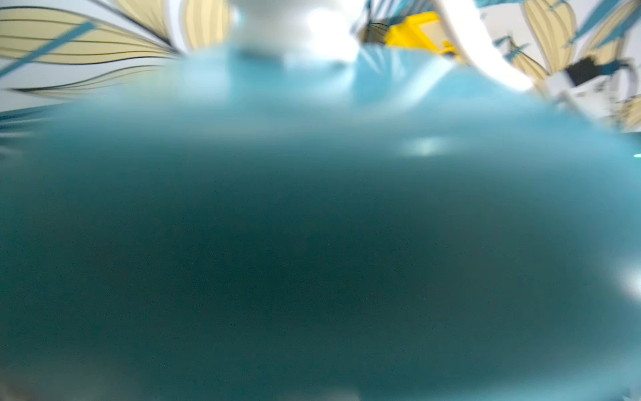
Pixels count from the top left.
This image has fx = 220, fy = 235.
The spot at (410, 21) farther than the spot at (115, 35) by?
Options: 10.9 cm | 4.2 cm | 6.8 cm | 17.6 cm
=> 17.6 cm
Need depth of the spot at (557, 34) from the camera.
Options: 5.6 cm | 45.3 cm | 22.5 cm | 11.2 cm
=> 45.3 cm
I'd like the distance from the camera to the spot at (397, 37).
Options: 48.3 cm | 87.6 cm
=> 48.3 cm
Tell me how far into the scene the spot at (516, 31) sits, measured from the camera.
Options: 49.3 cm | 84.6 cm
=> 49.3 cm
